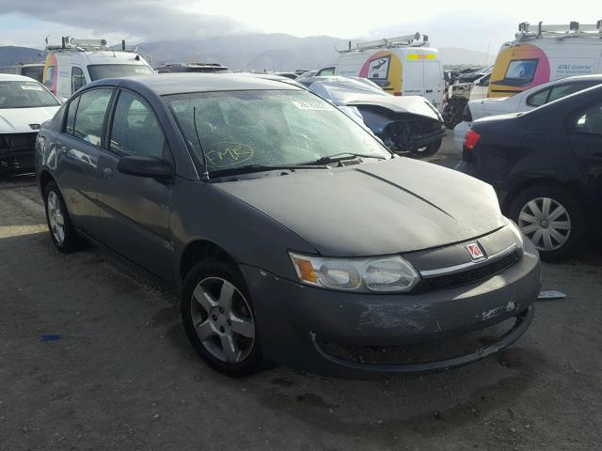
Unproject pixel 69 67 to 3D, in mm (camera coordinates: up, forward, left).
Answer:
(3619, 12758, 5295)

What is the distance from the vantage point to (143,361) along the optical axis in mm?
3201

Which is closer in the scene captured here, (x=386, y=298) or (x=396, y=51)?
(x=386, y=298)

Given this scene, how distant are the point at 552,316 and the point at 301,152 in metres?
2.01

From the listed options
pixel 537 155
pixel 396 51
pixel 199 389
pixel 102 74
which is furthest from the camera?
pixel 396 51

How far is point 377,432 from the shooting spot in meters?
2.56

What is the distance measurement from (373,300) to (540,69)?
10.4 meters

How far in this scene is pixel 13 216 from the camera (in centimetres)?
629

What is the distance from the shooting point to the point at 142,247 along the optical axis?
3.54 metres

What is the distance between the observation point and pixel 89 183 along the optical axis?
13.5ft

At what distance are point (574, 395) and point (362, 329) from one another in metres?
1.29

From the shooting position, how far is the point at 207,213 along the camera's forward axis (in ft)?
9.59

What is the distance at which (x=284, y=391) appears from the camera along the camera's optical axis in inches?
114

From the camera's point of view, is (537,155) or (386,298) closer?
(386,298)

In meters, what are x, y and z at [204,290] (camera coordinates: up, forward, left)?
(-0.35, 2.98, 0.52)

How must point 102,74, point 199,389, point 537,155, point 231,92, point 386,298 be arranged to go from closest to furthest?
point 386,298
point 199,389
point 231,92
point 537,155
point 102,74

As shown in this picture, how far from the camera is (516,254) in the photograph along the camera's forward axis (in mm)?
2941

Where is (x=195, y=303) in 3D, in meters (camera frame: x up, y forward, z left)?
(-0.43, 3.07, 0.58)

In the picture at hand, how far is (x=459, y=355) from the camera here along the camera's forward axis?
263 centimetres

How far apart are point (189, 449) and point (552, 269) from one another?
3.41m

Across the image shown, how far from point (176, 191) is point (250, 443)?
1.42 m

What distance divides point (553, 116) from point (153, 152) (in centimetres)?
331

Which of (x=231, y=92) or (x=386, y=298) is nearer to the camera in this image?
(x=386, y=298)
